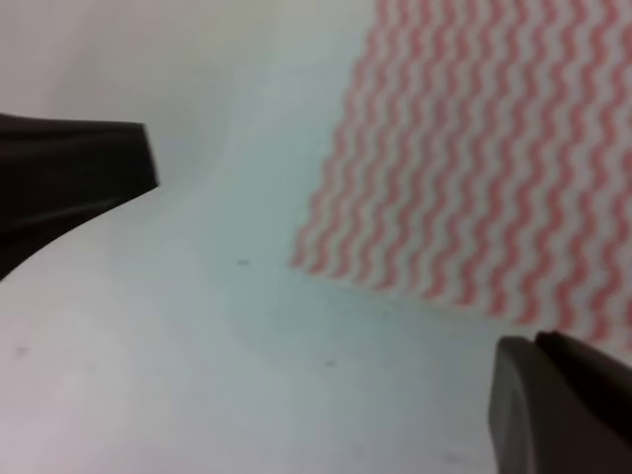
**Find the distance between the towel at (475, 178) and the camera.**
30.5 cm.

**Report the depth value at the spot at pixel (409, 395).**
29.3 cm.

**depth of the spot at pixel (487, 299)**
28.7 cm.

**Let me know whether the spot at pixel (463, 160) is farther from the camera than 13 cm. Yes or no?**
Yes.

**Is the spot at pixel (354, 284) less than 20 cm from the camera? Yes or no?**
No.

